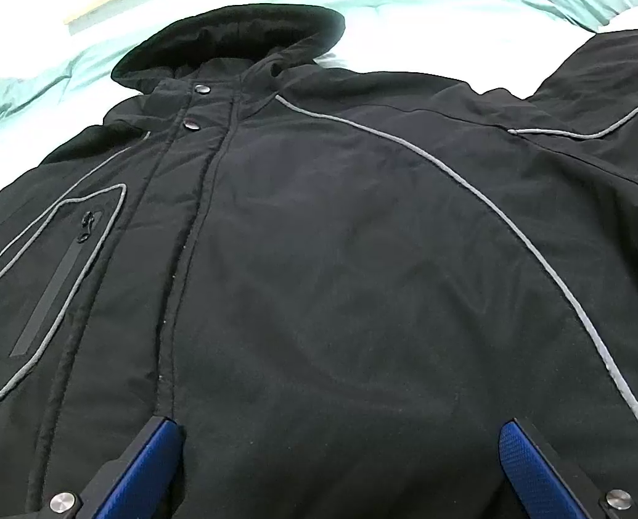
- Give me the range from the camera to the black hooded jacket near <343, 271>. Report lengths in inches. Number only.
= 5.2
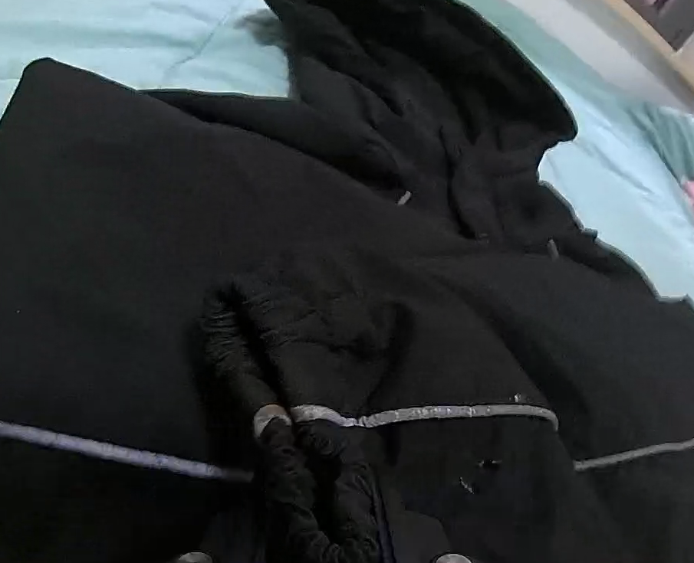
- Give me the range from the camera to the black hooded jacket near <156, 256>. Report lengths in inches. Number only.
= 5.2
